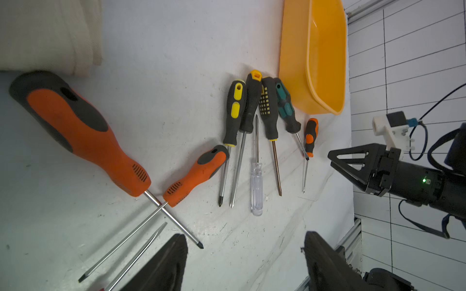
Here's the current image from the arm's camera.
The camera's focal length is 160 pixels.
Fingertips to the storage box @ column 294, row 62: how far?
[A] 11 in
[B] 34 in
[C] 19 in
A
How far to go forward till I'm level with the teal-and-black screwdriver @ column 285, row 106?
[A] 18 in
[B] 39 in
[C] 8 in
[D] 84 in
C
Left or right of the gripper: the teal-and-black screwdriver @ column 285, row 106?
[A] left
[B] right
B
Are the gripper fingertips closer than 2.7 in to the large orange-and-black screwdriver @ column 80, row 131?
[A] Yes
[B] No
B
Do you need to move left to be aligned with the medium orange-and-black screwdriver @ column 199, row 173?
[A] No
[B] Yes
B
